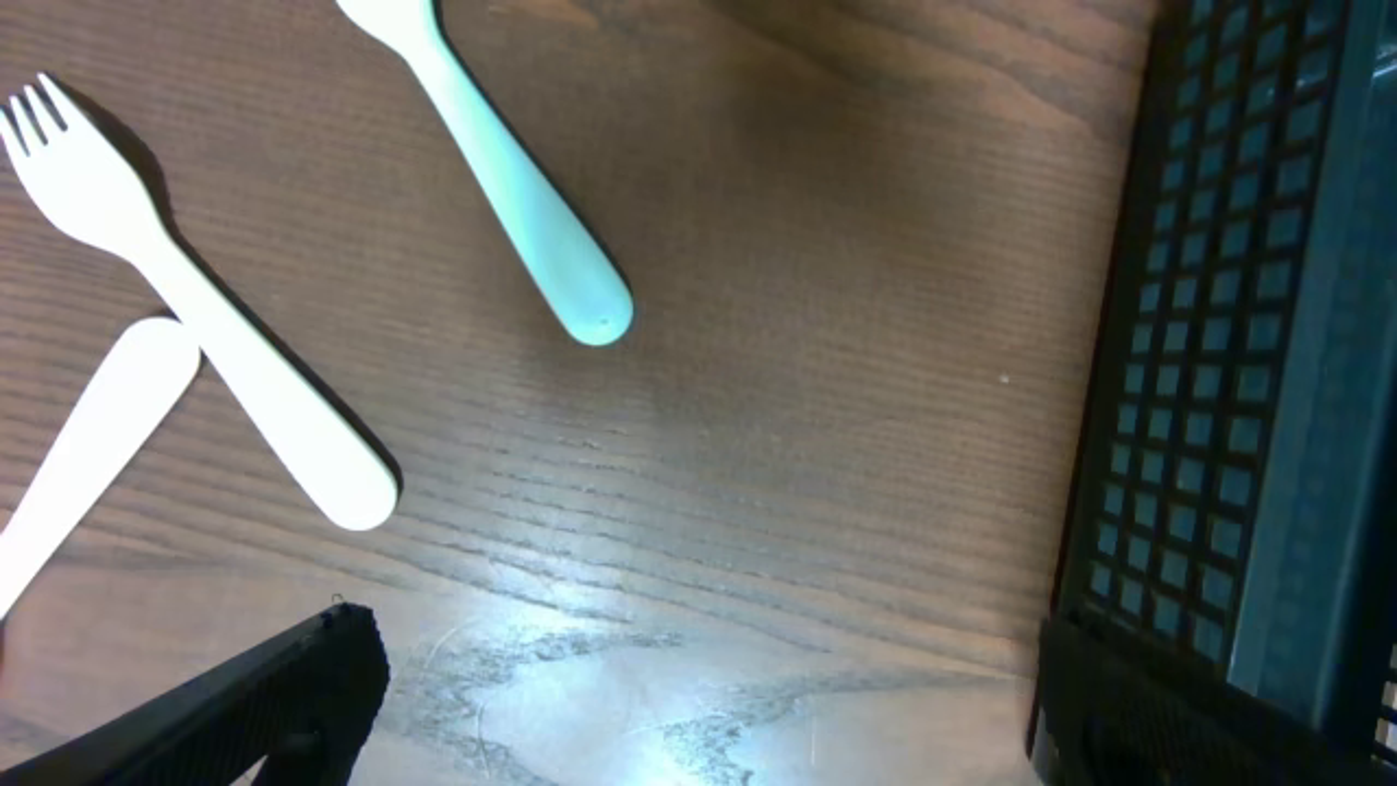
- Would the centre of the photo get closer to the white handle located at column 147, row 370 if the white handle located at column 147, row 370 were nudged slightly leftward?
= no
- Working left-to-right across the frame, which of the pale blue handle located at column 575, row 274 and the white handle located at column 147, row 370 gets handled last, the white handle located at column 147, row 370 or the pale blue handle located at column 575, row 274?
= the pale blue handle
